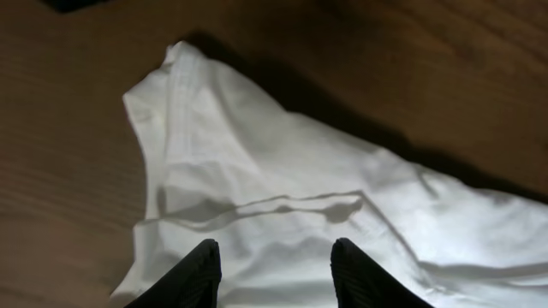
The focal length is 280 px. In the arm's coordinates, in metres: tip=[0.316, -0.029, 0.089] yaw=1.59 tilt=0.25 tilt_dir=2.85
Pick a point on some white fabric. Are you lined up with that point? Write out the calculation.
White fabric: pixel (269, 184)
Going straight down, the gripper lands at: (265, 179)
Error right in the picture ~ 0.002 m
Error up in the picture ~ -0.004 m
Picture right, in the arm's axes = (cos(yaw), sin(yaw)) = (cos(1.59), sin(1.59)) = (-0.019, 1.000)
Picture up, in the arm's axes = (-sin(yaw), cos(yaw)) = (-1.000, -0.019)
Move = error right * picture right + error up * picture up = 0.002 * (-0.019, 1.000) + (-0.004) * (-1.000, -0.019) = (0.004, 0.002) m
Target = tip + move = (0.316, -0.029) + (0.004, 0.002) = (0.320, -0.027) m
Distance to move = sqrt(0.004**2 + 0.002**2) = 0.004 m
Lined up (within 0.02 m)? 0.004 < 0.02, so yes
